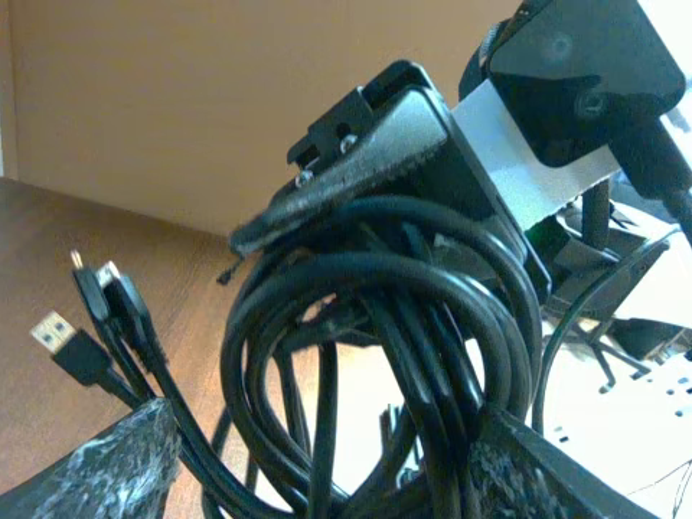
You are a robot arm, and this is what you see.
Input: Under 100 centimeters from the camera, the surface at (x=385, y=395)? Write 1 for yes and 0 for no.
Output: 1
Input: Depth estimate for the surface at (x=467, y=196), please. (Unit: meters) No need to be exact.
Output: Roughly 0.15 meters.
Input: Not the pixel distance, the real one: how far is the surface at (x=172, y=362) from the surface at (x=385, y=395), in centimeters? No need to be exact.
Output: Roughly 31 centimeters.
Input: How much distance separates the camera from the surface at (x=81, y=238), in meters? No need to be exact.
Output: Roughly 0.78 meters.
